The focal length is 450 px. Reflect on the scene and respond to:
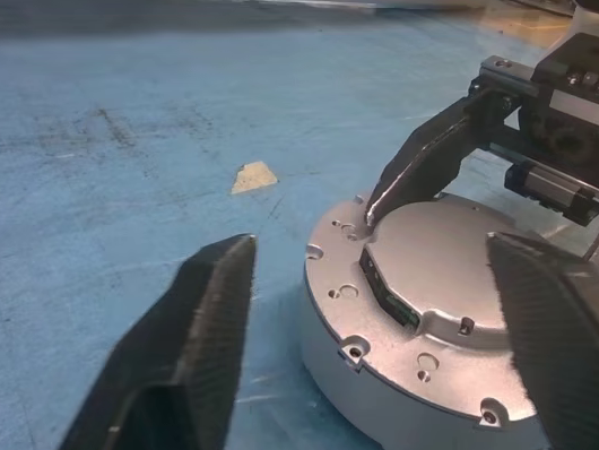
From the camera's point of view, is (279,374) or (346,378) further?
(279,374)

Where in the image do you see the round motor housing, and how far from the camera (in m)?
(413,388), 0.105 m

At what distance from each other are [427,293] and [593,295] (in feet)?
0.175

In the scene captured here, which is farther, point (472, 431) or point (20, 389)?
point (20, 389)

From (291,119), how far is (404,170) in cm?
17.1

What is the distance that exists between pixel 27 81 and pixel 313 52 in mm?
266

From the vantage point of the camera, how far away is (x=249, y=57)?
0.420 metres

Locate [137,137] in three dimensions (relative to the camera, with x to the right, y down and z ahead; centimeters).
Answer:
(-9.6, -5.2, 26.6)

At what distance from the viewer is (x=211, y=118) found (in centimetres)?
29.8

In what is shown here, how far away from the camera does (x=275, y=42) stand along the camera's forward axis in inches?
18.86

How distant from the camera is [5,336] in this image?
0.145 metres

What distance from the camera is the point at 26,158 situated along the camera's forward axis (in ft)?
0.769

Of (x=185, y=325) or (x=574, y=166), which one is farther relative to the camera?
(x=574, y=166)

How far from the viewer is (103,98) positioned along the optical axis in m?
0.306

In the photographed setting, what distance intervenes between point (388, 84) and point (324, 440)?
33.9 cm

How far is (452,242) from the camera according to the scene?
138 millimetres

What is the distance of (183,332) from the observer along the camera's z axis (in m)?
0.069

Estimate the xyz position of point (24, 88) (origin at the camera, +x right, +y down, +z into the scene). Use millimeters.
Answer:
(-188, -94, 308)
